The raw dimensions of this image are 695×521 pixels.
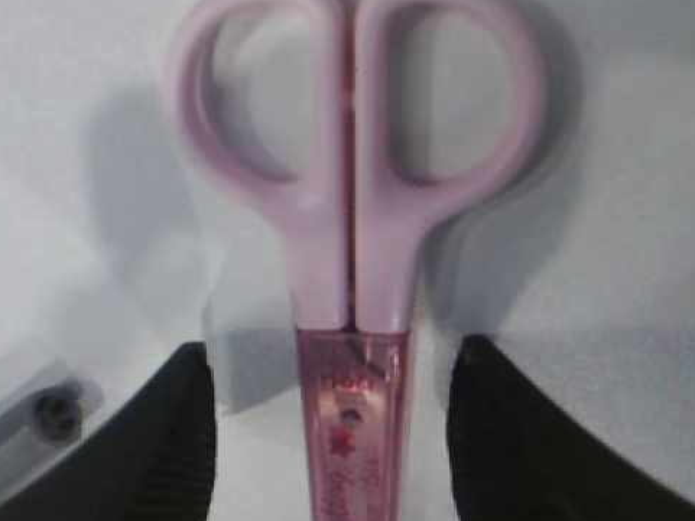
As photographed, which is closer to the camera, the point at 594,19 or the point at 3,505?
the point at 3,505

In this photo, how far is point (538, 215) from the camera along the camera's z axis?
10.8cm

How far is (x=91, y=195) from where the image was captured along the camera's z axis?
11.5cm

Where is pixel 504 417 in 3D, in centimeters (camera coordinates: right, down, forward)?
(2.0, 2.0, 9.2)

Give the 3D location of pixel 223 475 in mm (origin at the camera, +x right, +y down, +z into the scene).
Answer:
(-24, 41, 138)

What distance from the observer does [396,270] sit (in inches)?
4.37

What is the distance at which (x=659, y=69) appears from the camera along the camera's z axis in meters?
0.097

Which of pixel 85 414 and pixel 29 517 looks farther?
pixel 85 414

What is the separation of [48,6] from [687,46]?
90 millimetres

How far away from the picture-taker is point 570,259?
0.111m

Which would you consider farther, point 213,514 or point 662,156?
point 213,514

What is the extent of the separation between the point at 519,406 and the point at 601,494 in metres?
0.020

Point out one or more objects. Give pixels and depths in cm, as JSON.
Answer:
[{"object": "pink scissors", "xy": [354, 222], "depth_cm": 11.1}]

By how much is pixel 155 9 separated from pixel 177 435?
0.196ft

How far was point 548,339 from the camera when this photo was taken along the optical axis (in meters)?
0.118

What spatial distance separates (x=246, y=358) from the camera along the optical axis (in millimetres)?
126

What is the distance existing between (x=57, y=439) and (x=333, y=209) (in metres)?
0.066

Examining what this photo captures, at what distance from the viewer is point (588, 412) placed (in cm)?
12.3
